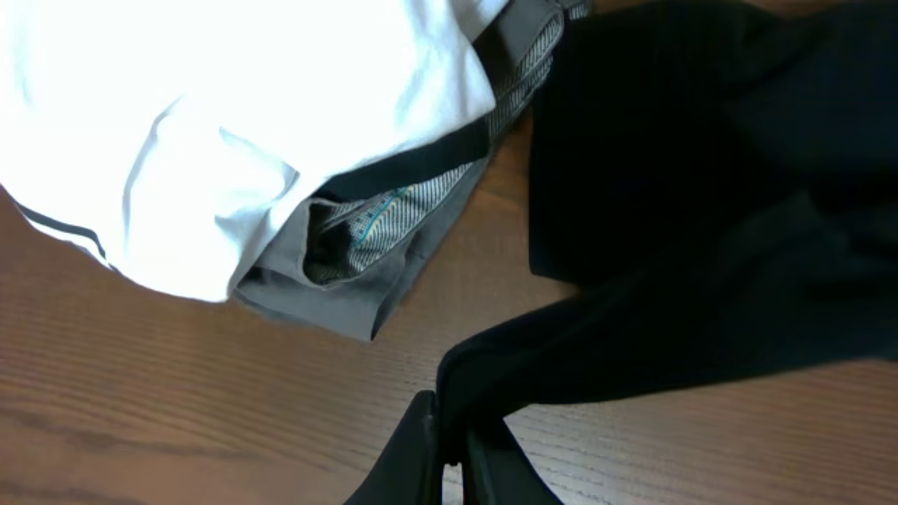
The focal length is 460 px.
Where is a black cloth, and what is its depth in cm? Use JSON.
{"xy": [416, 166], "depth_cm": 20.9}
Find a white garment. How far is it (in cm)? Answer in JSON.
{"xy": [188, 111], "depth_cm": 17.0}
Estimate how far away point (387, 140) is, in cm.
18.3
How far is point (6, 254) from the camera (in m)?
0.36
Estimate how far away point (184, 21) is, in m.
0.16
